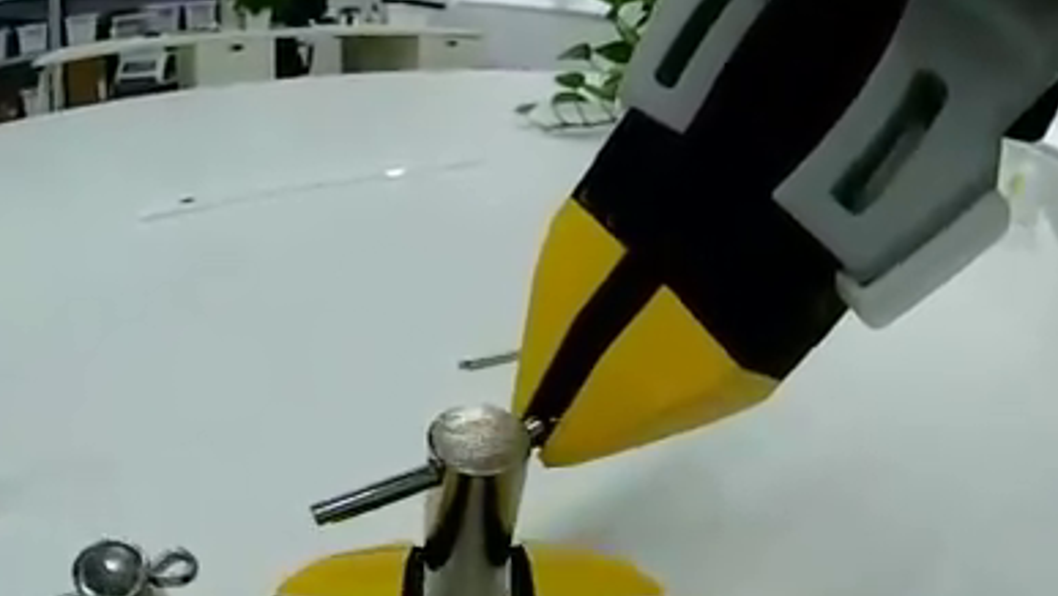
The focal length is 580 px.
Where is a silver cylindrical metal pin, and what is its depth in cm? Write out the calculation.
Pixel: (482, 447)
Opposite edges: (426, 524), (511, 530)
Size in pixels = √((511 − 426)² + (530 − 524)²) = 85 px
True size ≈ 1.7 cm
Distance from the camera = focal length × true size ÷ size in pixels = 580 × 1.7 ÷ 85 = 11.6 cm
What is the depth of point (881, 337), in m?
0.276
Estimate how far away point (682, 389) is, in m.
0.087
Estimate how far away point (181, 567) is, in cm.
8.0
